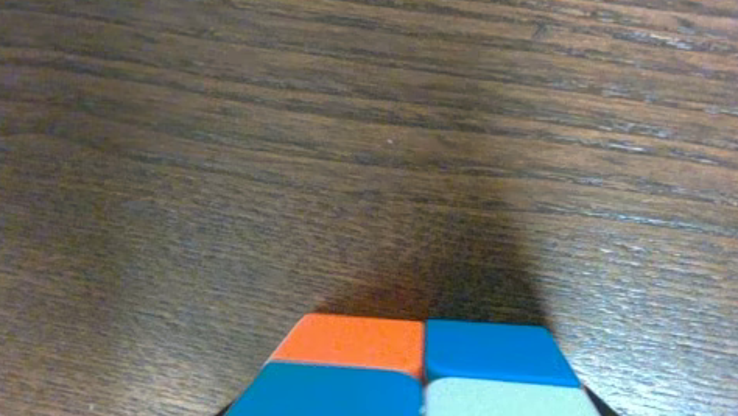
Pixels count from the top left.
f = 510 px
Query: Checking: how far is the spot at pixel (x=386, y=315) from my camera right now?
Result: approx. 10.2 centimeters
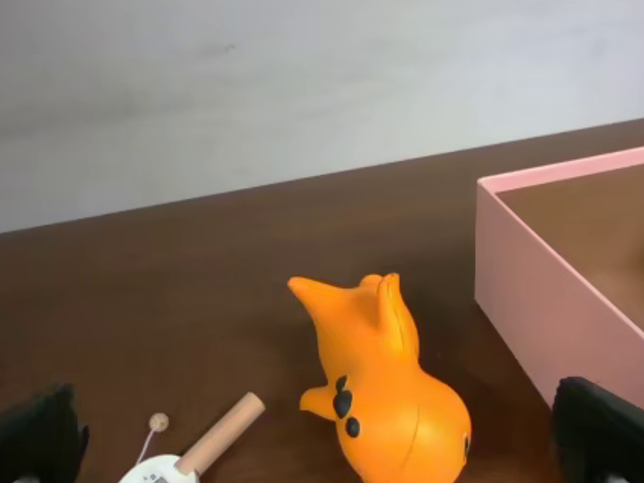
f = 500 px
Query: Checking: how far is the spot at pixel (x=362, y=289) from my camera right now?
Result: approx. 31.3 centimeters
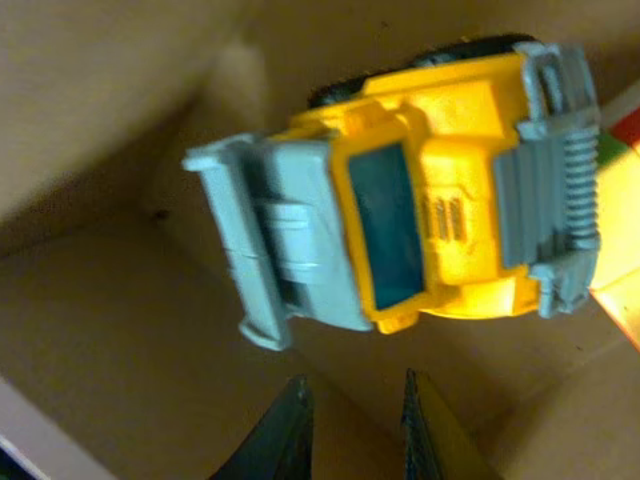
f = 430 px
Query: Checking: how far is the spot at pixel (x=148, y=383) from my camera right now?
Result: approx. 15.1 centimeters
